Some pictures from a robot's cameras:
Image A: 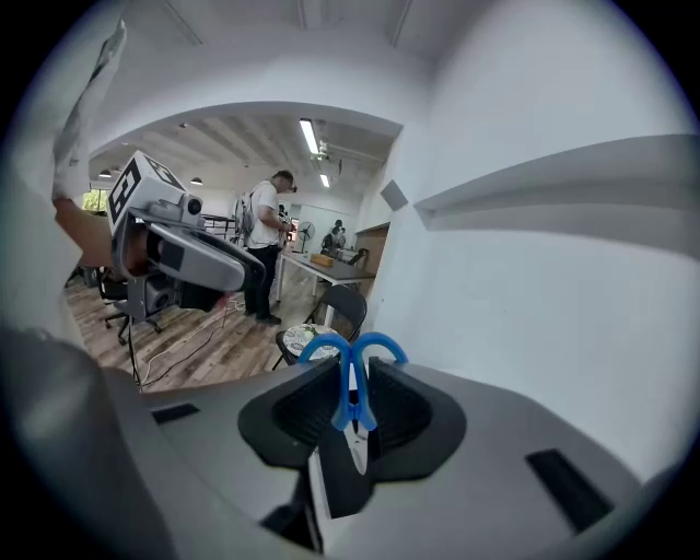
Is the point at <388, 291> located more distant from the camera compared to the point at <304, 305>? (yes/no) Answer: No.
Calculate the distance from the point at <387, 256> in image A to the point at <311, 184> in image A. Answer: 14.9 ft.
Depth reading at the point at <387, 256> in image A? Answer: 4.4 ft.
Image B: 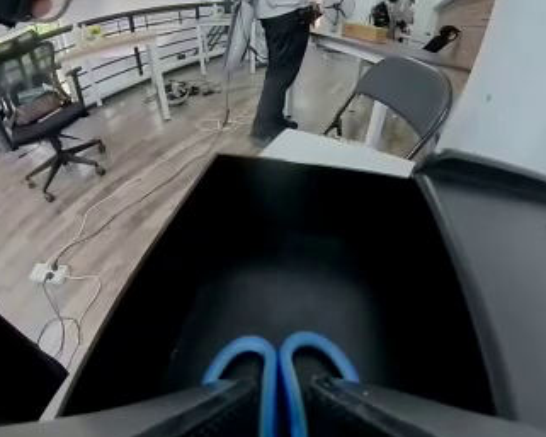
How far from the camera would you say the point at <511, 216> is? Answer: 0.3 ft.
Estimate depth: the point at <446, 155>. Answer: 0.4 ft.
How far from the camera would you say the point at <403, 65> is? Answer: 2.6 ft.
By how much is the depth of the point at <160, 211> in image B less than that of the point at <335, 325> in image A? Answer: 2.8 ft.
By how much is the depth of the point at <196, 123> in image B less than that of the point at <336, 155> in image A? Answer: 2.4 ft.
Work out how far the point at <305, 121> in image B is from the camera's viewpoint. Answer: 7.5 ft.
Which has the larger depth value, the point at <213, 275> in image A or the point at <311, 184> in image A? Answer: The point at <311, 184> in image A.
